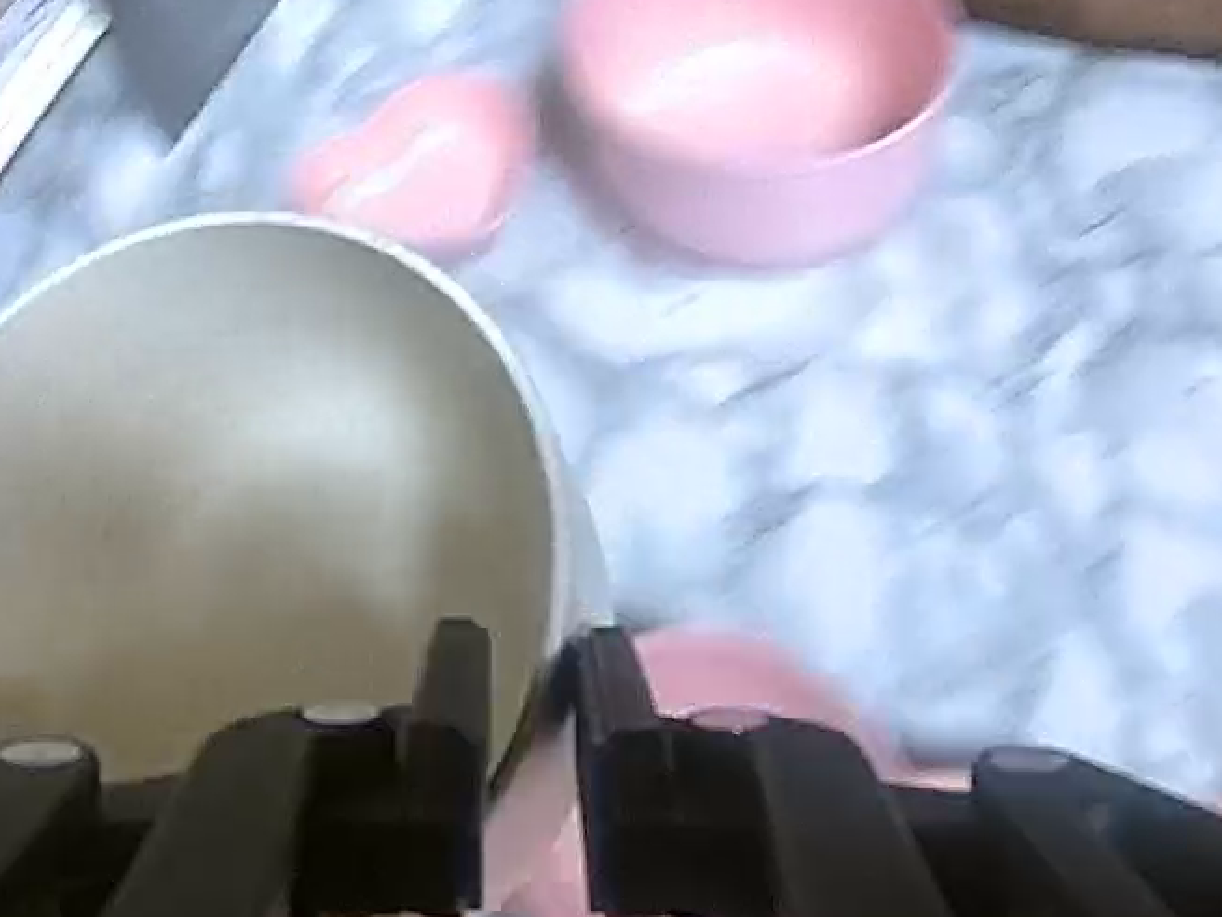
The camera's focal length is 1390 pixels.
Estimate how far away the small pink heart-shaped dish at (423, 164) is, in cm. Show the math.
Physical span ≈ 5.7 cm
Edge pixels: (354, 128), (522, 187)
Apparent span = √((522 − 354)² + (187 − 128)²) = 178 px
Depth = focal length × physical span ÷ apparent span = 1390 × 5.7 ÷ 178 = 44.5 cm
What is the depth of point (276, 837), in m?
0.08
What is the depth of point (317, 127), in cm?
46.0
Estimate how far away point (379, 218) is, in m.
0.42
